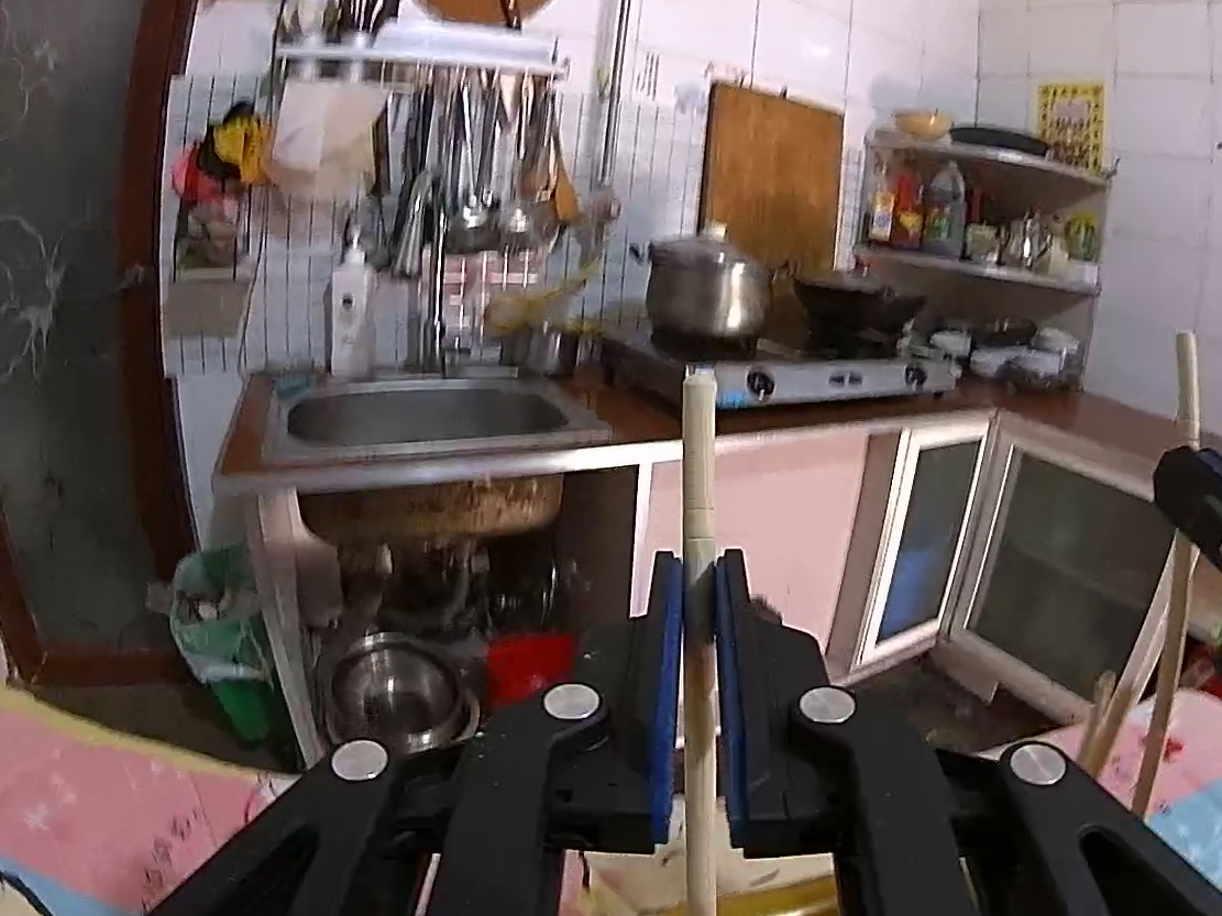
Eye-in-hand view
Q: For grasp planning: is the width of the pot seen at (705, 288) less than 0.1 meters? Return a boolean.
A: false
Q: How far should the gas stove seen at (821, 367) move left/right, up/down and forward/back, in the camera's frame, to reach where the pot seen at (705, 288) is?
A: left: 0.217 meters; up: 0.140 meters; back: 0.043 meters
